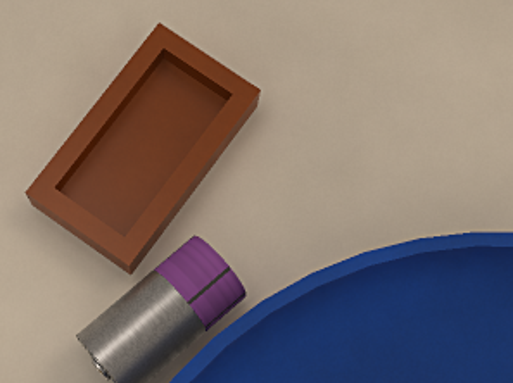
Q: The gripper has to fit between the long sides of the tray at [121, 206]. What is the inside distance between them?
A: 29 millimetres
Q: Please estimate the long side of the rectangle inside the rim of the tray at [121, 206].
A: 61 millimetres
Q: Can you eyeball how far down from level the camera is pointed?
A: 72 deg
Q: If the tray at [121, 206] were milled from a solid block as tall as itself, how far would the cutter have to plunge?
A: 8 millimetres
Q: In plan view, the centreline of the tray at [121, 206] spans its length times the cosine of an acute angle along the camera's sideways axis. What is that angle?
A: 56 deg
